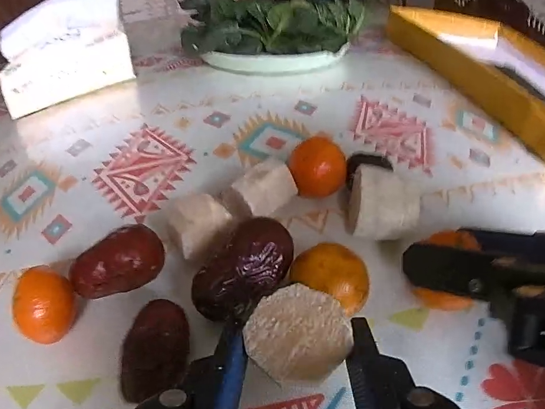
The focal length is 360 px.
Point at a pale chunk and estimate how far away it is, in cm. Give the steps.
Position in the image: (299, 338)
Edges: (266, 373), (331, 296)
Size in the image = sqrt((331 - 266)^2 + (373 - 296)^2) = 101 px
True size ≈ 3.2 cm
Distance = focal length * true size / size in the image = 360 * 3.2 / 101 = 11.4 cm
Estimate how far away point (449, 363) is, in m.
0.142
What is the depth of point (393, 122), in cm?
27.2
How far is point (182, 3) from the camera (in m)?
0.350
